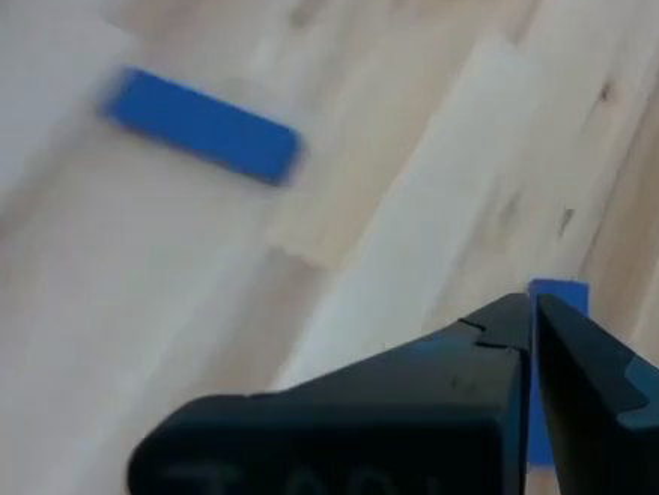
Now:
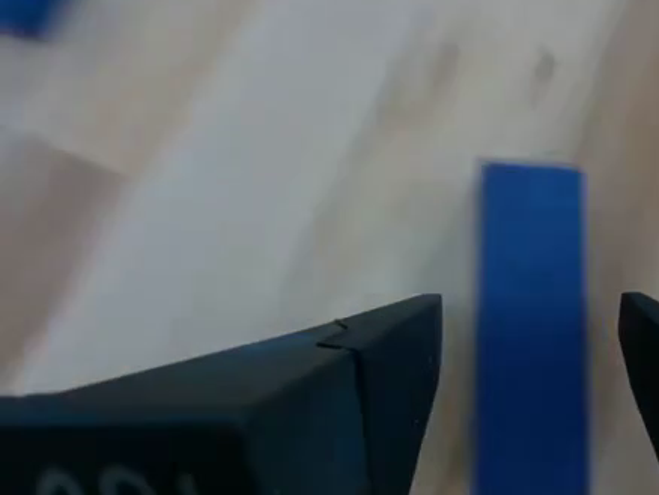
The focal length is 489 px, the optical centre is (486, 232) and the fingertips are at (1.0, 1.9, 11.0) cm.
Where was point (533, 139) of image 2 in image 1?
[560, 263]
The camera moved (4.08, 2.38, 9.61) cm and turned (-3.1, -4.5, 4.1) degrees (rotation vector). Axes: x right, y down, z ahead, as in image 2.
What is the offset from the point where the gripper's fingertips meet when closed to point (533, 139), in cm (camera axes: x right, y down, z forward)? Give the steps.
Match in image 1: (560, 263)
Lens distortion: small
With the camera's turn undone = (560, 263) rotated by (3.1, 4.5, -4.1) degrees = (601, 230)
Shift in y = 230 − 139 = 91 px
Pixels from centre = 230 − 232 = -2 px
Depth = (focal length × move down − pixels from centre × move ahead) ÷ shift = (489 × 2.38 − (-2) × 9.61) ÷ 91 = (1163.82 − (-19.22)) ÷ 91 = 1183.04 ÷ 91 = 13.0 cm
Right of the camera = (x − centre x) × depth ÷ focal length = (533 − 486) × 13.0 ÷ 489 = 1.2 cm
Down from the camera = (y − centre y) × depth ÷ focal length = (139 − 232) × 13.0 ÷ 489 = -2.5 cm
Offset = (right, down, depth) − fingertips = (1.2, -2.5, 13.0) − (1.0, 1.9, 11.0) = (0.2, -4.4, 2.0) cm
Between the fingers? no
